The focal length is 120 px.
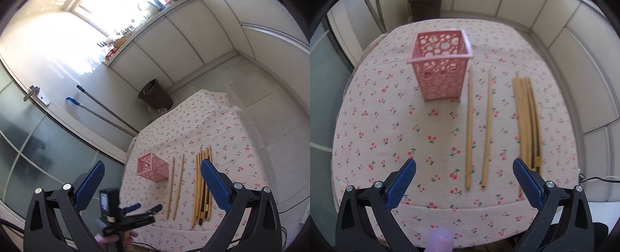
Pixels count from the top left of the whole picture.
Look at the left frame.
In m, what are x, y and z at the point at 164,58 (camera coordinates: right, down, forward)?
(0.116, -0.686, 1.038)

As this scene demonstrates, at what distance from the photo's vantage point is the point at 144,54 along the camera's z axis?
1.023 m

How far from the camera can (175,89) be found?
4.259 feet

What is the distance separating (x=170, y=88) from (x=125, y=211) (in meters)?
1.276

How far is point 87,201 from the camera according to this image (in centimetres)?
6.7

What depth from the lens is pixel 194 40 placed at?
847 mm

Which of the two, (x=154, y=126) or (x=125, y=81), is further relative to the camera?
(x=125, y=81)

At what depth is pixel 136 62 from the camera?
42.97 inches

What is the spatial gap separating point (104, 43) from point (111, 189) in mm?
1750

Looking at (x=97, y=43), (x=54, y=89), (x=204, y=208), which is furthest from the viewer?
(x=97, y=43)

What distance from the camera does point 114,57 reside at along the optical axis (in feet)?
3.456

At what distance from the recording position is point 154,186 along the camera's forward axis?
43.6 centimetres

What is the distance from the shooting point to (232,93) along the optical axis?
2.311ft

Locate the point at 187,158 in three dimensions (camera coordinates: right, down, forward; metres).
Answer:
(0.124, 0.109, 0.411)

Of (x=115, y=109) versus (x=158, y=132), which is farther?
(x=115, y=109)

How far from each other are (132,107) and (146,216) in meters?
1.058

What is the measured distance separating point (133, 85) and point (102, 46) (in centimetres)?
73.8
